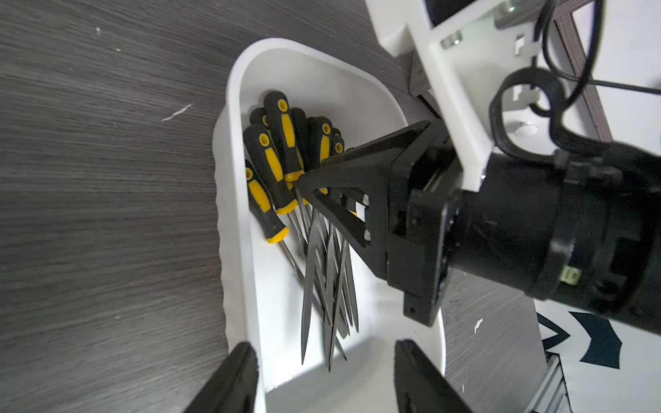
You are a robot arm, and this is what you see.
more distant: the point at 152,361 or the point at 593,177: The point at 152,361
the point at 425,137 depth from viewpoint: 5.3 inches
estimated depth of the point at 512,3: 3.6 inches
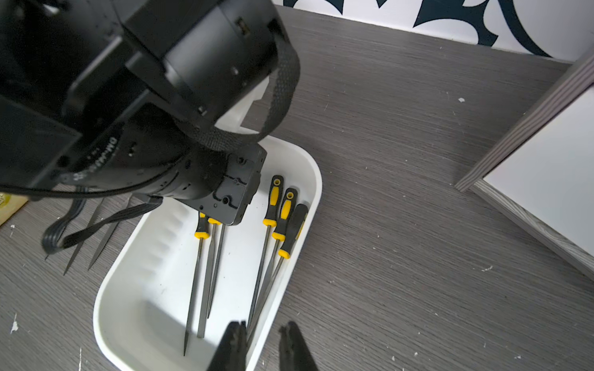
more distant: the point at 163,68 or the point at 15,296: The point at 15,296
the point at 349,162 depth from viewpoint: 14.2 inches
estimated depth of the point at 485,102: 15.3 inches
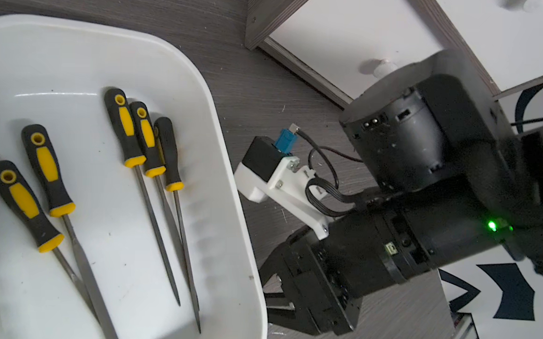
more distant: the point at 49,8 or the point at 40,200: The point at 49,8
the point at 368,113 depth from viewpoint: 7.5 inches
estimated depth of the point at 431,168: 7.7 inches
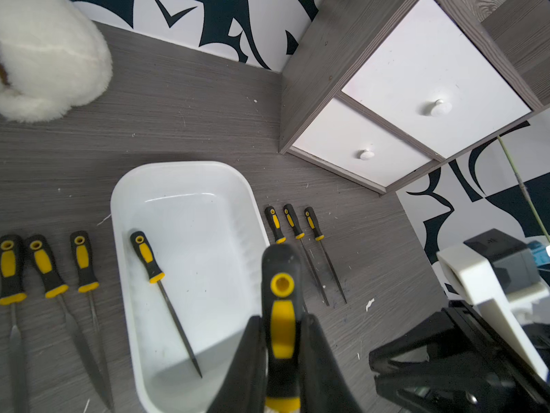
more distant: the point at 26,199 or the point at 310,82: The point at 310,82
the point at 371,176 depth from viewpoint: 22.1 inches
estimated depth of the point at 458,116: 15.3 inches
